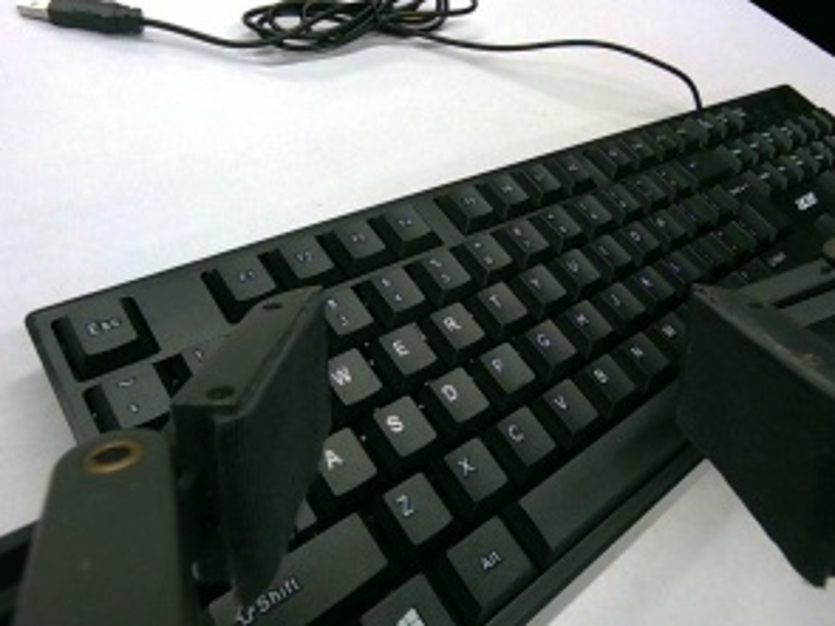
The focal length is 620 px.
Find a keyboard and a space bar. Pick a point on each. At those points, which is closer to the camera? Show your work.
Keyboard: pixel (505, 281), depth ~ 21.0 cm
Space bar: pixel (601, 477), depth ~ 17.0 cm
Comparison: 17.0 < 21.0
Answer: space bar
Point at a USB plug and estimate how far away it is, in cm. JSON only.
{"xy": [60, 9], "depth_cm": 25.1}
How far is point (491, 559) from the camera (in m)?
0.15
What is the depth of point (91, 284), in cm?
18.3
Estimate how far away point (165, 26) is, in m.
0.26
